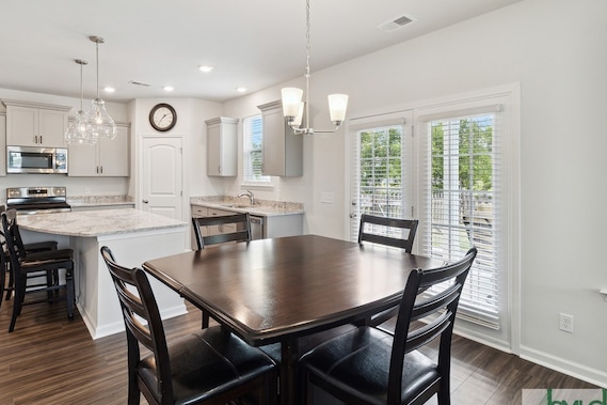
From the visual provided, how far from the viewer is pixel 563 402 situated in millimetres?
2162

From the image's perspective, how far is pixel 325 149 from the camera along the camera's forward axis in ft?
14.1

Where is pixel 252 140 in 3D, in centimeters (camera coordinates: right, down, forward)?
(-84, -101, 568)

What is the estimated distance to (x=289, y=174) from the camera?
178 inches

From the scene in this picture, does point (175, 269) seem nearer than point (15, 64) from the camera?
Yes

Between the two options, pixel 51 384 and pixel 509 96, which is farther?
pixel 509 96

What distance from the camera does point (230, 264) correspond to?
189 cm

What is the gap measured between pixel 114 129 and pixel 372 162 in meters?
2.84

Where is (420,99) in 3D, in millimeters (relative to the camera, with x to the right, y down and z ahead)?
(1089, -954, 3308)

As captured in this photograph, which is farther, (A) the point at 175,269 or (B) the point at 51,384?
(B) the point at 51,384

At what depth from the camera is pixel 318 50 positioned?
3.67 metres

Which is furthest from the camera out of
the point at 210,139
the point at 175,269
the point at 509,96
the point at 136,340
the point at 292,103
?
the point at 210,139

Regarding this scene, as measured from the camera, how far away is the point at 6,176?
518 cm

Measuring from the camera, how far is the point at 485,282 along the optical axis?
2911 millimetres

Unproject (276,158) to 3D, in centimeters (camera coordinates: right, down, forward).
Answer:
(-36, -58, 460)

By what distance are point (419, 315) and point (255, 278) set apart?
0.75 metres

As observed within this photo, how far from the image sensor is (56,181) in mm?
5632

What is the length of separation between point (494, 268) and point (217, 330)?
228 centimetres

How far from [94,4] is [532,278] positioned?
13.1ft

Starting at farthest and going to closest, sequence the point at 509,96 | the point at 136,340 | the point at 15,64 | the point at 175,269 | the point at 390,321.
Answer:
the point at 15,64 → the point at 390,321 → the point at 509,96 → the point at 175,269 → the point at 136,340

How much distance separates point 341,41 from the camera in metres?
3.43

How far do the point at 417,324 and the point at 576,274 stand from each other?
55.4 inches

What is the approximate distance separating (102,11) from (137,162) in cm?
345
